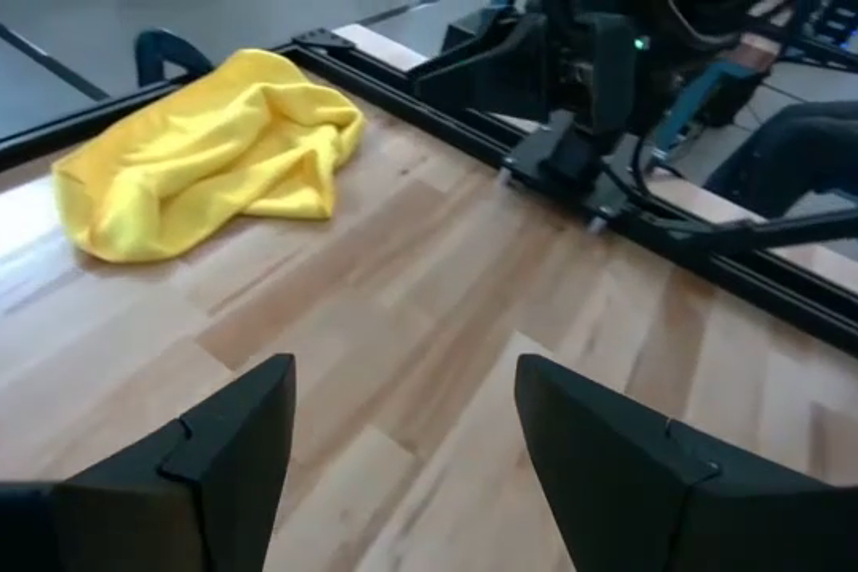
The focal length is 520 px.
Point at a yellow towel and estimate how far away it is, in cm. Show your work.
Pixel: (234, 148)
Endpoints: (56, 191), (361, 115)
Apparent span = sqrt((361 - 56)^2 + (191 - 115)^2) = 314 px
True span: about 29.5 cm
Distance = focal length * true span / apparent span = 520 * 29.5 / 314 = 48.9 cm
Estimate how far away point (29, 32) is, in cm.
237.9
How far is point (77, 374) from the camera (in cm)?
31.9
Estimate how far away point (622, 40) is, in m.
0.318
